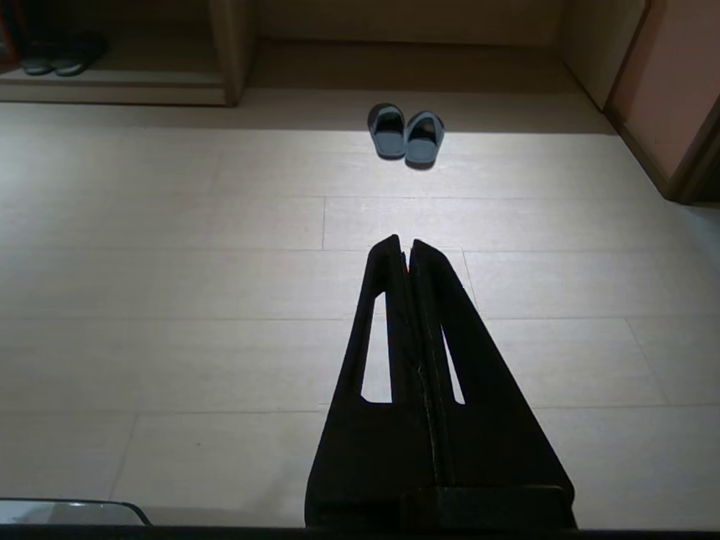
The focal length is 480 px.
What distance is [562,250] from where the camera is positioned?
109.1 cm

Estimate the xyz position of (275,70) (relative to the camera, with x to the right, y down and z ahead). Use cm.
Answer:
(-29.3, -69.1, 168.2)

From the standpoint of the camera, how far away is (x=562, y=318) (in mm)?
947

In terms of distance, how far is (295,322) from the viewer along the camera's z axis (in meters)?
0.922

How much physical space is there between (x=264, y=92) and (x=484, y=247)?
92.2cm

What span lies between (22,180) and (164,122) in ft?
1.319

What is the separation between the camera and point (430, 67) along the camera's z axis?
1.737m

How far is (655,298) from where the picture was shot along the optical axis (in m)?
0.991

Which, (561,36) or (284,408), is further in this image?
(561,36)

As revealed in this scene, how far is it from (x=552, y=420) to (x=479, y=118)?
3.327 ft

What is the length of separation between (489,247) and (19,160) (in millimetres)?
1220

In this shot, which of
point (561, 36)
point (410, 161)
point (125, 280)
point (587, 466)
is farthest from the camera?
point (561, 36)

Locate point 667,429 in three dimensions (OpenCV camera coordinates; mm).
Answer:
(512, 265, 786)

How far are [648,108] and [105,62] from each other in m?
1.629

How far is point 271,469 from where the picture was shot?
722 millimetres

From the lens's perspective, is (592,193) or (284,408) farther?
(592,193)

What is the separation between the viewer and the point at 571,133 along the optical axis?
57.01 inches

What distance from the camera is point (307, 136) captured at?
4.580 ft

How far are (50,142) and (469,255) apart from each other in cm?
116.6

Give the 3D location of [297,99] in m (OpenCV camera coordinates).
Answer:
(-0.200, -0.544, 1.543)

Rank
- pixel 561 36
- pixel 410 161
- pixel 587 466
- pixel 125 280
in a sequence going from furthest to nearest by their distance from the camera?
pixel 561 36 → pixel 410 161 → pixel 125 280 → pixel 587 466

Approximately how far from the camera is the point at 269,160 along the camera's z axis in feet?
4.278

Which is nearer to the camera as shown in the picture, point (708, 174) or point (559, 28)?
point (708, 174)
